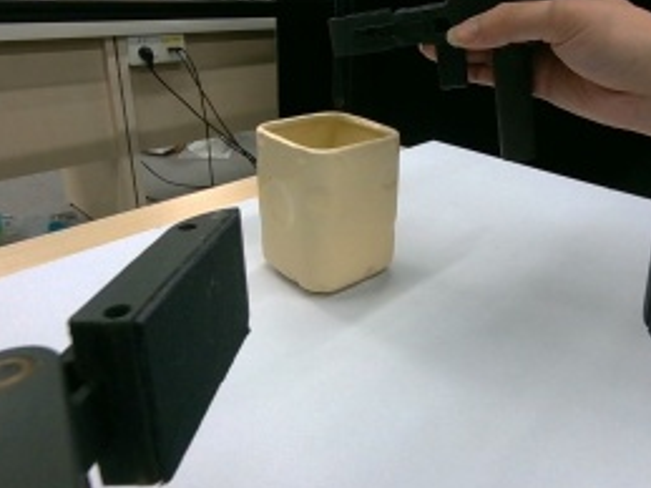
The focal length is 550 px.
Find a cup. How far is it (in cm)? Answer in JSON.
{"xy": [328, 199], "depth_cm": 35.0}
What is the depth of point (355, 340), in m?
0.341
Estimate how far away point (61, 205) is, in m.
1.979
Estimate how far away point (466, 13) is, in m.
0.314
